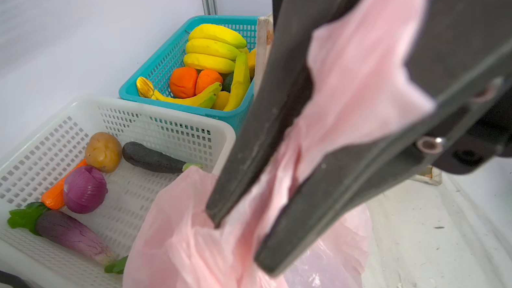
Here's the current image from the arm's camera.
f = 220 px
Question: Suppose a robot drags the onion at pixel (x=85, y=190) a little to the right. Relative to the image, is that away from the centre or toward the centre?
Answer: toward the centre

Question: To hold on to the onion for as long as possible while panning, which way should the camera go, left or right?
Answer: left

